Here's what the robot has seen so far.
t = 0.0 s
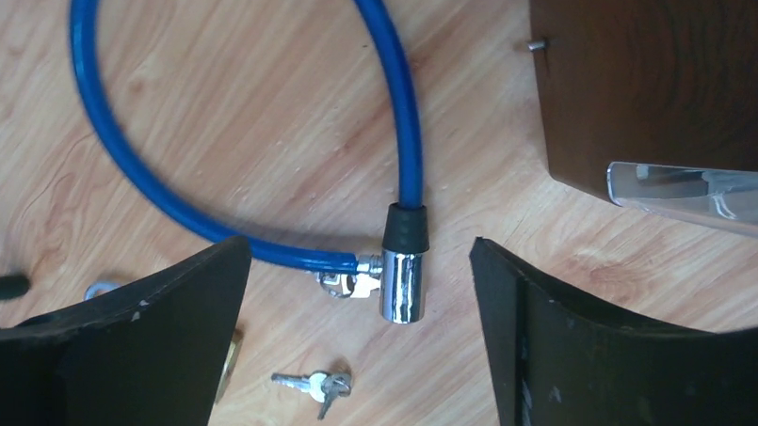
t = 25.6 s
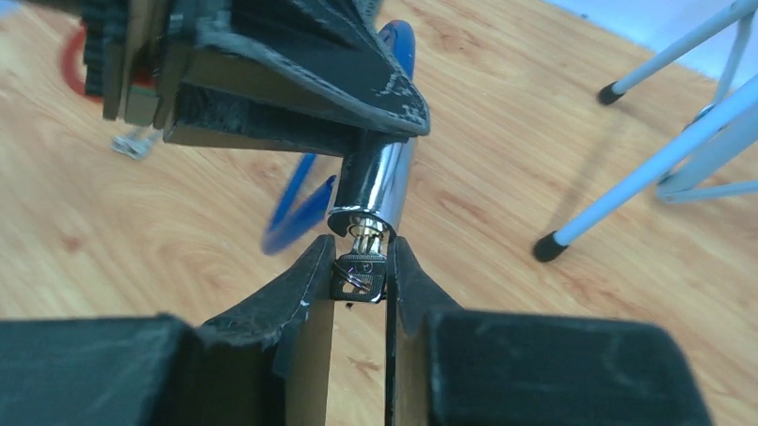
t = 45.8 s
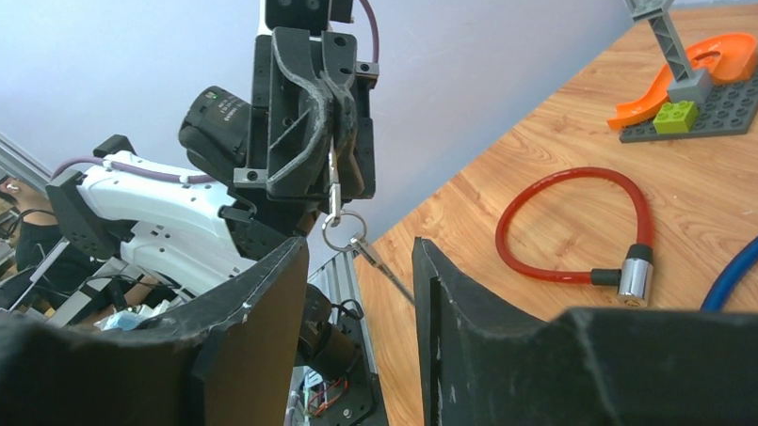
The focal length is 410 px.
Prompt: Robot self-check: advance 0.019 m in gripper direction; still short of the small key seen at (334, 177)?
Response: yes

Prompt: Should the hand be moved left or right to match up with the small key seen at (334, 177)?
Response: left

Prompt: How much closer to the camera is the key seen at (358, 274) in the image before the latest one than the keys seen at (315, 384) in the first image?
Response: 0.141 m

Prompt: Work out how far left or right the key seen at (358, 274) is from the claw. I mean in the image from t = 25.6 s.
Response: right 0.002 m

